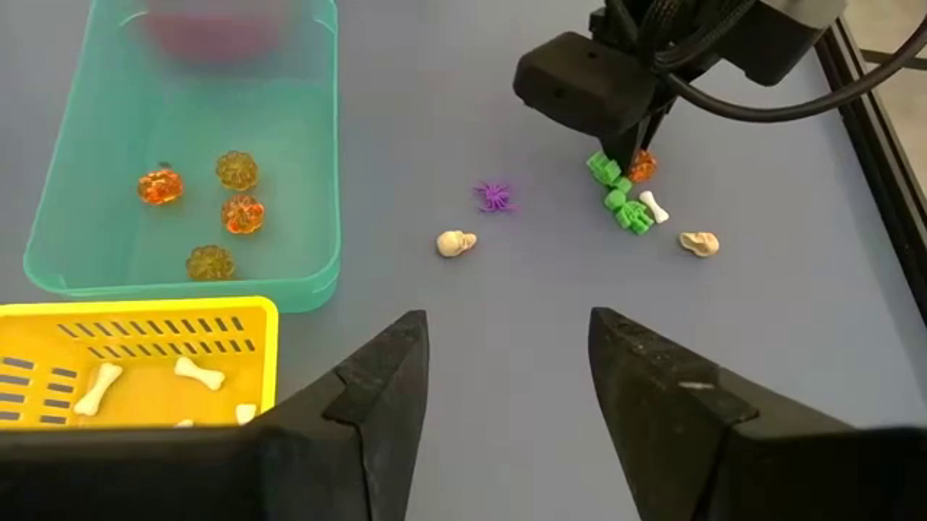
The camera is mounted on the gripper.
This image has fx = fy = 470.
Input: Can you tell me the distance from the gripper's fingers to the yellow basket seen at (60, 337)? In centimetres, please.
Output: 21.5
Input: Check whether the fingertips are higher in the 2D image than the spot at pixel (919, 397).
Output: yes
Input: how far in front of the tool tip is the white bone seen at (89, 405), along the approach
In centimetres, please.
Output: 8.8
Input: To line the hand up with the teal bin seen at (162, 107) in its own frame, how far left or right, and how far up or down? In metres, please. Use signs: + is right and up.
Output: (-0.206, 0.043)
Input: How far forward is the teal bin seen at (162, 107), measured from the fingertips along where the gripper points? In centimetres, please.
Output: 22.6
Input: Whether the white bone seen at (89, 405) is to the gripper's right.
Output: no
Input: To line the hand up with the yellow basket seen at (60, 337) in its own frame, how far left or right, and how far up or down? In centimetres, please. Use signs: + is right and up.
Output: (-19.0, -5.0)
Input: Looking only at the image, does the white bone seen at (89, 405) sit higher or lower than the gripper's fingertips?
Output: lower
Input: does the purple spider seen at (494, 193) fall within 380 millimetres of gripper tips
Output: yes
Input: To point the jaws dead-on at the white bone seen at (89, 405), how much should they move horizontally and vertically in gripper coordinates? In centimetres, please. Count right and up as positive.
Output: (-18.9, -8.8)
